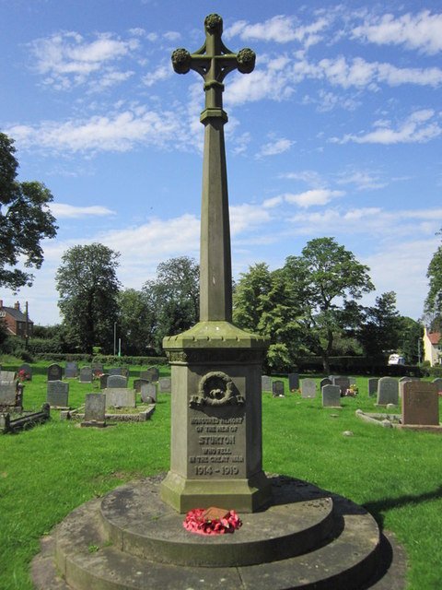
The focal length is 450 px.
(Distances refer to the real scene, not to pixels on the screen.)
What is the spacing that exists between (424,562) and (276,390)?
17563mm

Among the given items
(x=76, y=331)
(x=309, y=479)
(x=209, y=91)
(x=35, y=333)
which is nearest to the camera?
(x=209, y=91)

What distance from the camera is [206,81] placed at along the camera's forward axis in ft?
19.1

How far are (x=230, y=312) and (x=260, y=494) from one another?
2.12 metres

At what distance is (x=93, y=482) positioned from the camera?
25.0 feet

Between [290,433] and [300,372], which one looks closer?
[290,433]

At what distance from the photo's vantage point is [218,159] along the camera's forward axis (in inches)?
223

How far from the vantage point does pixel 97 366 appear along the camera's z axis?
3056cm

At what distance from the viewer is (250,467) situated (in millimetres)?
5180

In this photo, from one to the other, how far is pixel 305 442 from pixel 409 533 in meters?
5.66

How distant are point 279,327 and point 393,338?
60.7ft

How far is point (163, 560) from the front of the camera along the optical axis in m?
4.18

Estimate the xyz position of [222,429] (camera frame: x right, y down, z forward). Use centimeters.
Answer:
(2, 153, 515)

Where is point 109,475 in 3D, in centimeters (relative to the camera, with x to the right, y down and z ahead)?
(-199, 320, 802)

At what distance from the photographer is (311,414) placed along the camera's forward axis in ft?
52.2

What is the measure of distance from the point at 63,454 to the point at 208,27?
818 cm

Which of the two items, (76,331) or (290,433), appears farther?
(76,331)

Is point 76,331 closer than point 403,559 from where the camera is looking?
No

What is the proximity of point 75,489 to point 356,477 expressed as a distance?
185 inches

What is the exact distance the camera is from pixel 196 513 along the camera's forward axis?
4.72 m

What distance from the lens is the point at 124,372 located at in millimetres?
29375

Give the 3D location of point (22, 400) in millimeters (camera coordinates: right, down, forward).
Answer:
(-6928, 3681, 15750)

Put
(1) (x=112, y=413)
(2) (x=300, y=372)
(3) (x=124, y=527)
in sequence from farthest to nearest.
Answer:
(2) (x=300, y=372), (1) (x=112, y=413), (3) (x=124, y=527)
